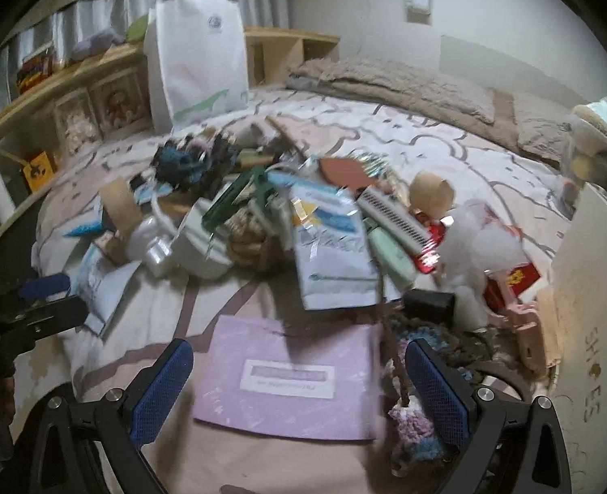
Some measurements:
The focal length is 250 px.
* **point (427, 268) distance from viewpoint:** 186mm
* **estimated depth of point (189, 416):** 101mm
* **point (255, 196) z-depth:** 176mm
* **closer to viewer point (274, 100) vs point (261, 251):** point (261, 251)
